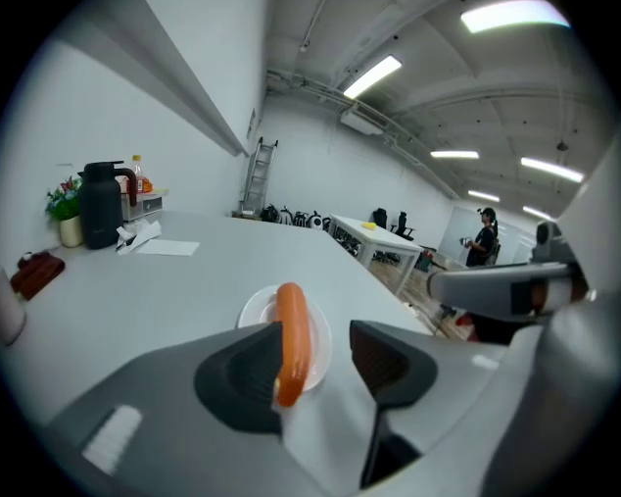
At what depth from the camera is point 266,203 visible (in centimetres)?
304.3

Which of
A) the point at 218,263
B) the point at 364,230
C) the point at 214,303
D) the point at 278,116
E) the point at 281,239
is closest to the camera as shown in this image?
the point at 214,303

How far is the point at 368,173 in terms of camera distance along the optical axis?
11.254ft

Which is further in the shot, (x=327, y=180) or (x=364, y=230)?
(x=327, y=180)

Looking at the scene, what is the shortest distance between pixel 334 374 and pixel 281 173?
130.70 inches

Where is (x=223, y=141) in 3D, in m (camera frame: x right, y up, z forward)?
(-1.022, 1.258, 1.373)

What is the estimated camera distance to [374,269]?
89.72 inches

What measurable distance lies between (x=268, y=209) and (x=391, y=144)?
3.31 metres

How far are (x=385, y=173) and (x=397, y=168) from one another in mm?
500

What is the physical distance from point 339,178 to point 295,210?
4.263 feet

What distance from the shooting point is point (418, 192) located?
4.08 metres

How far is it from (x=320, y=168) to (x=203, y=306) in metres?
3.49

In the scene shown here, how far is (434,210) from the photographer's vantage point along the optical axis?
460.3 cm

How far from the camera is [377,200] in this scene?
3.79m

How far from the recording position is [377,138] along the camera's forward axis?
3.14 meters

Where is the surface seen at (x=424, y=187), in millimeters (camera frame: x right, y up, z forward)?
(3894, 2087, 4095)

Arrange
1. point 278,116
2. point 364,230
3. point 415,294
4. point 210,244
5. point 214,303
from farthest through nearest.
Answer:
point 278,116, point 415,294, point 364,230, point 210,244, point 214,303

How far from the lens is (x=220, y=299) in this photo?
21.1cm

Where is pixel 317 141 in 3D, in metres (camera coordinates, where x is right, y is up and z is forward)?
(0.157, 2.361, 2.845)

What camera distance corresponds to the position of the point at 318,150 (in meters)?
2.92

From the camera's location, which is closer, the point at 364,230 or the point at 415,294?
the point at 364,230

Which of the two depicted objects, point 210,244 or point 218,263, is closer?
point 218,263

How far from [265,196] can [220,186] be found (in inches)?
54.73
